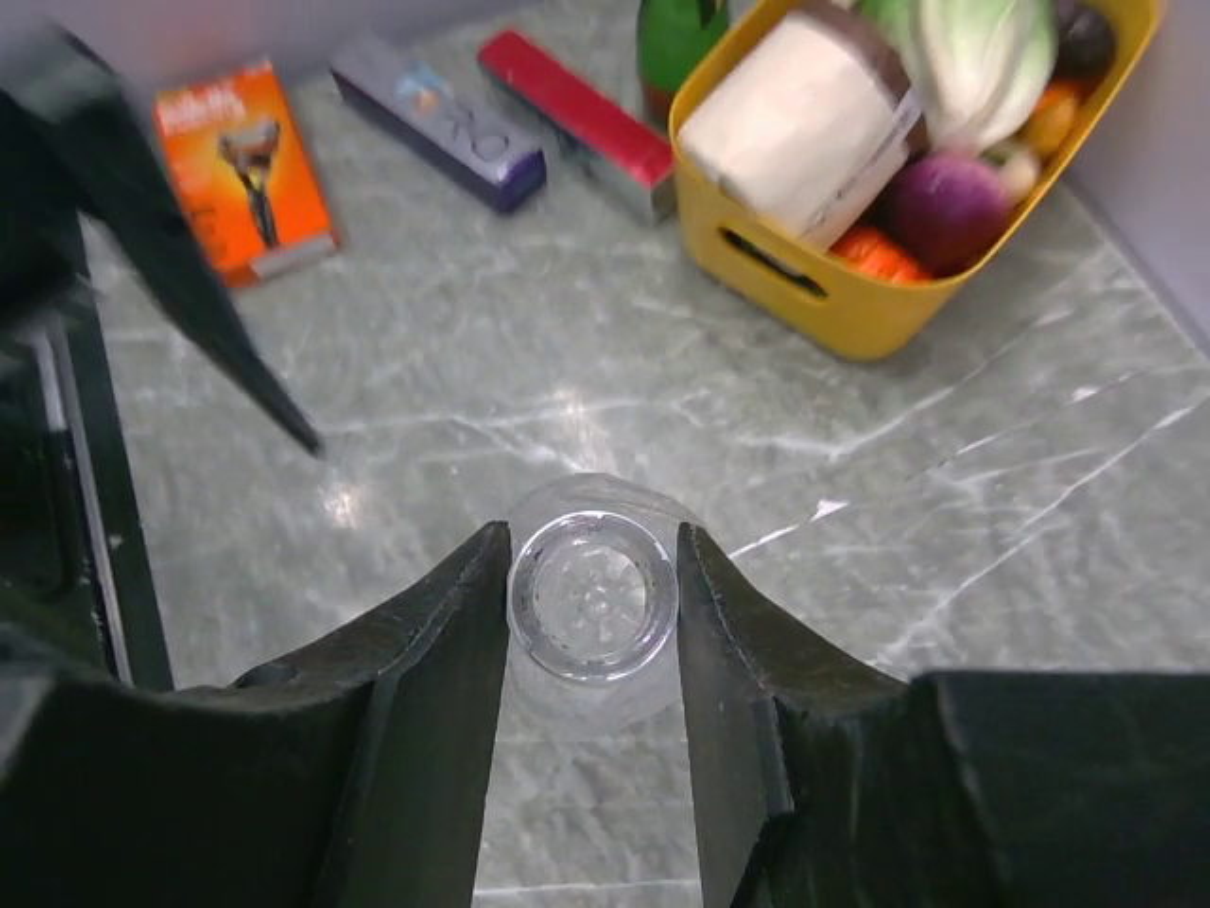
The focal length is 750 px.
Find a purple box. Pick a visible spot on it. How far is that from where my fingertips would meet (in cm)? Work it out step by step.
Where the fingertips would meet: at (592, 542), depth ≈ 14.9 cm
Purple box: at (433, 125), depth ≈ 54.9 cm
Forward = object depth - fingertip depth = 54.9 - 14.9 = 40.0 cm
Right of the fingertips ≈ -13.2 cm
Down from the fingertips ≈ -25.9 cm
Distance = √(forward² + right² + down²) = √(40.0² + (-13.2)² + (-25.9)²) = 49.4 cm
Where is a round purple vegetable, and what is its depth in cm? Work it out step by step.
Pixel: (940, 205)
Edges: (908, 168), (987, 247)
Apparent span = √((987 - 908)² + (247 - 168)²) = 112 px
Real span ≈ 6.6 cm
Depth = focal length × real span / apparent span = 750 × 6.6 / 112 = 44.2 cm
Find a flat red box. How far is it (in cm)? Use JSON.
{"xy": [575, 104], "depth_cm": 53.8}
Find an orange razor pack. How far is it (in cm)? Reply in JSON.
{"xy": [242, 161], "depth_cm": 56.4}
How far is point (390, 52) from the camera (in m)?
0.578
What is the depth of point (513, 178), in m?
0.537
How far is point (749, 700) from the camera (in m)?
0.065
